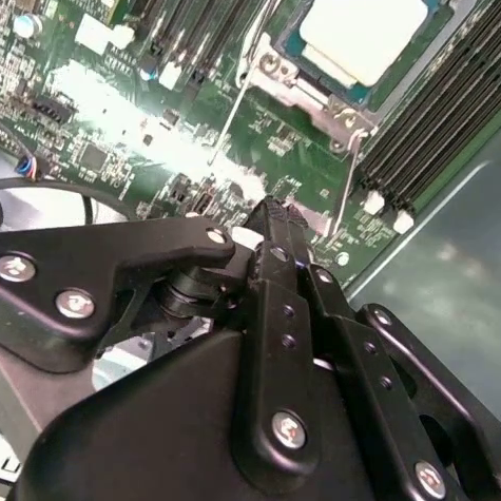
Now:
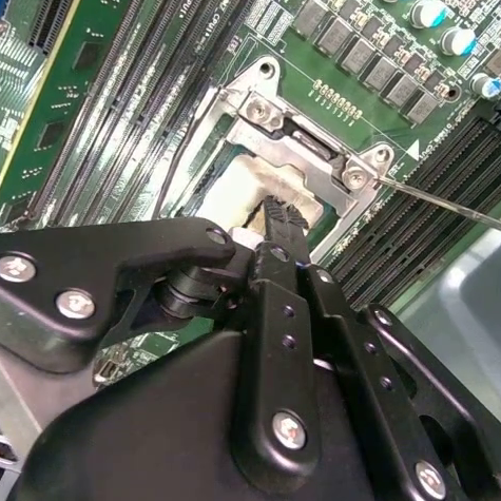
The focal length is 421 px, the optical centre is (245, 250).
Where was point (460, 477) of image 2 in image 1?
on the gripper
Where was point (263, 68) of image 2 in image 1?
out of view
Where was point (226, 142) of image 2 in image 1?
out of view
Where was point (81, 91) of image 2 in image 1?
out of view
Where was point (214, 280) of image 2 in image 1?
on the gripper
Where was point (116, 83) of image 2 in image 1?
out of view
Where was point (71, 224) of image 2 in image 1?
[179, 37]
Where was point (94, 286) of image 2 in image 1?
on the gripper
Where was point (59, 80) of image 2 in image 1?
out of view
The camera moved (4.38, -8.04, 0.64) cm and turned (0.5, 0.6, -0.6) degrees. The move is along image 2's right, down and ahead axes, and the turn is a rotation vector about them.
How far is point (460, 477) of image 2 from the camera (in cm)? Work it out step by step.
Same point in image 1: it moves with the camera, so can't triangulate
Estimated depth ≈ 8.7 cm
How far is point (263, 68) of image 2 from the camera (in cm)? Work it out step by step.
Same point in image 1: out of view, so can't triangulate
Estimated depth ≈ 14.9 cm
